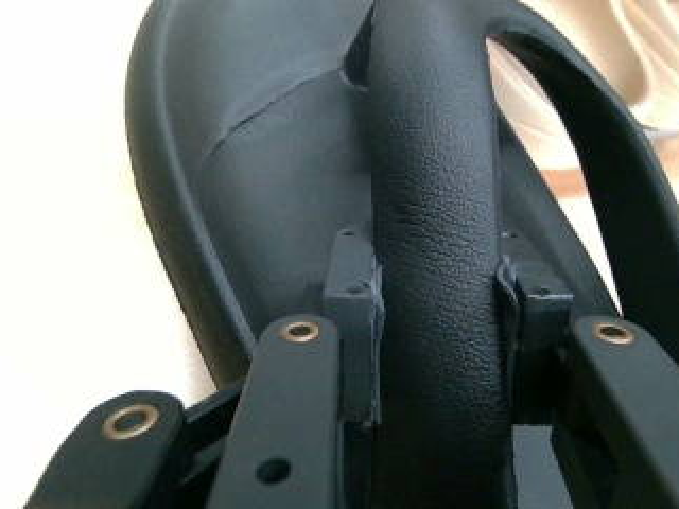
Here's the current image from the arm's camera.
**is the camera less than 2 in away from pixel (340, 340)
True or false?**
False.

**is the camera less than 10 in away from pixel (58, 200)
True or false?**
True.

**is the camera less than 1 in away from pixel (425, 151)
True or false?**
False.

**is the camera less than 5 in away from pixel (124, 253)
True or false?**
False.

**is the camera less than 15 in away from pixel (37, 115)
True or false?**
True.

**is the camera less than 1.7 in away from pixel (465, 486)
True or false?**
False.

